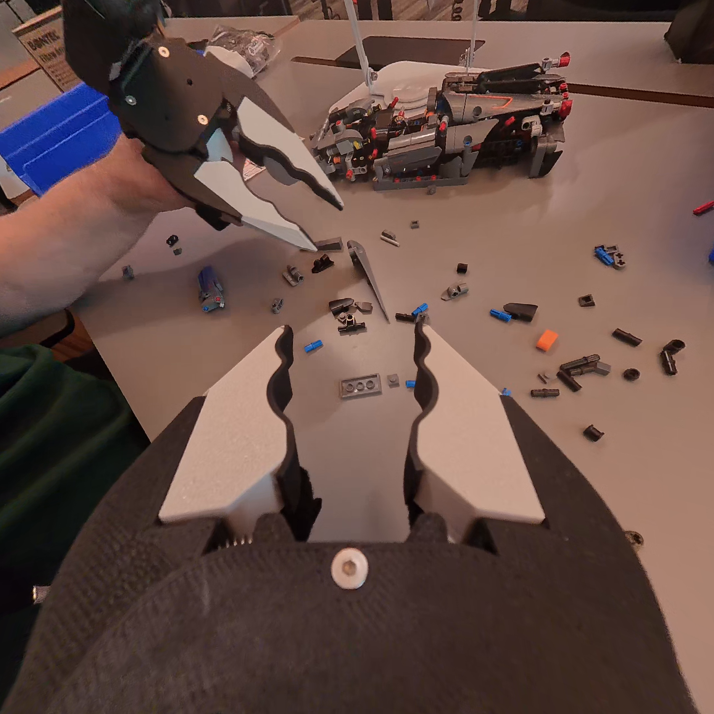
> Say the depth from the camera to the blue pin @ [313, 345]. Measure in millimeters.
263 mm
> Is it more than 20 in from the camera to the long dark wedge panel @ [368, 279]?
no
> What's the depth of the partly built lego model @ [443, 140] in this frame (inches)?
12 in
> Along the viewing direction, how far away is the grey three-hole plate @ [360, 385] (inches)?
9 in
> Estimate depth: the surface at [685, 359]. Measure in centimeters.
20 cm
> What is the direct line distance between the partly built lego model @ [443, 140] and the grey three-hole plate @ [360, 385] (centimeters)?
27 cm
